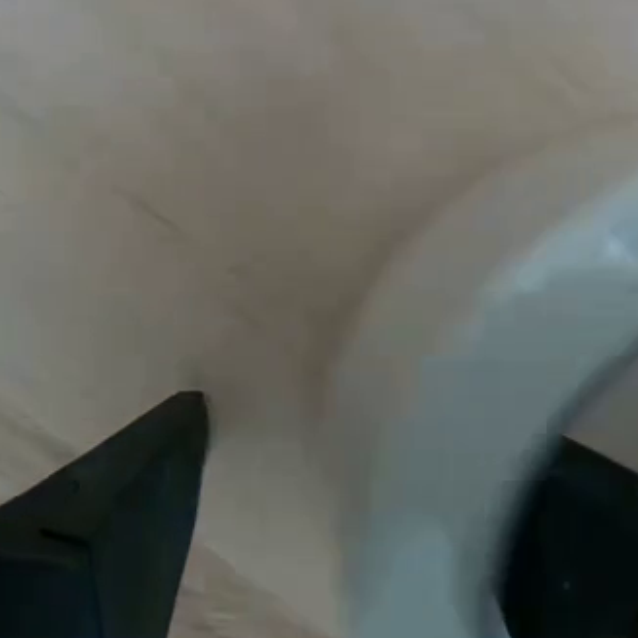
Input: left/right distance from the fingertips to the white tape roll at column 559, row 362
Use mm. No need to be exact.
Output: right: 25 mm
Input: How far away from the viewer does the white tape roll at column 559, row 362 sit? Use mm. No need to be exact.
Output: about 77 mm
